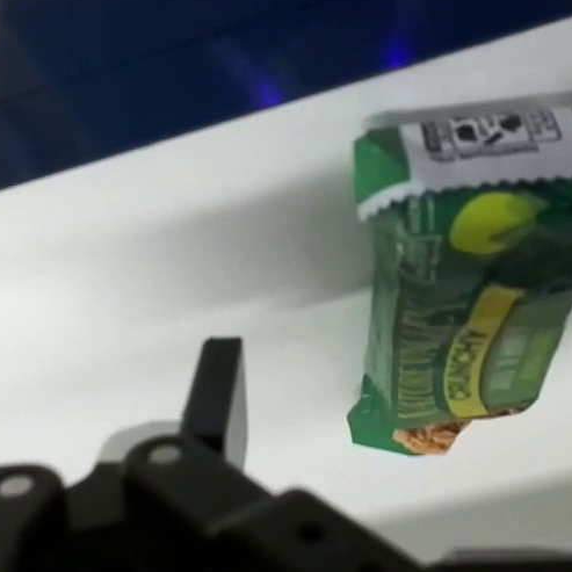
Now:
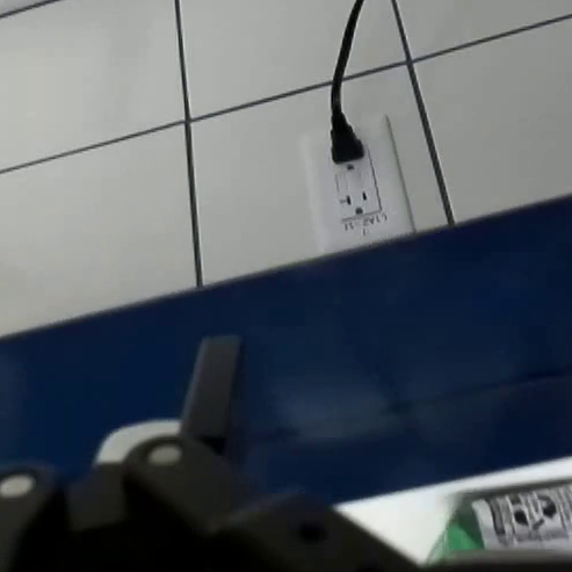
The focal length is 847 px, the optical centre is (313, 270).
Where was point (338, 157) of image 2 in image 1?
hidden
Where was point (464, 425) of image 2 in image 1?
[381, 13]
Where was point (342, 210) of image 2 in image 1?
hidden
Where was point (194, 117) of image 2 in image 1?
hidden
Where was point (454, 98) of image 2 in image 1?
out of view
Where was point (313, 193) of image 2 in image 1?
hidden
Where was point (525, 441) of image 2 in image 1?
[470, 17]
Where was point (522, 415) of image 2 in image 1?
out of view
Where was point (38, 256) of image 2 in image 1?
out of view
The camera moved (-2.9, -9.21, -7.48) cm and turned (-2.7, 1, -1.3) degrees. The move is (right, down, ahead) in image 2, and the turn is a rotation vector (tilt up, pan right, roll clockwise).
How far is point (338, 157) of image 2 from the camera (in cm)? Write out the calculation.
Same point in image 1: hidden, so can't triangulate
Depth ≈ 69.0 cm
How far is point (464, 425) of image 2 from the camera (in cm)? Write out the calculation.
Same point in image 1: (381, 13)
Lens distortion: small
Without the rotation = (381, 13) rotated by (2.7, -1, 1.3) degrees = (373, -29)
Disparity in y = -29 - 425 = -454 px
Pixels from centre = -29 - 270 = -299 px
Depth = (focal length × move down - pixels from centre × move ahead) / disparity = (847 × (-9.21) - (-299) × (-7.48)) / (-454) = (-7800.87 - 2236.52) / (-454) = -10037.39 / (-454) = 22.1 cm
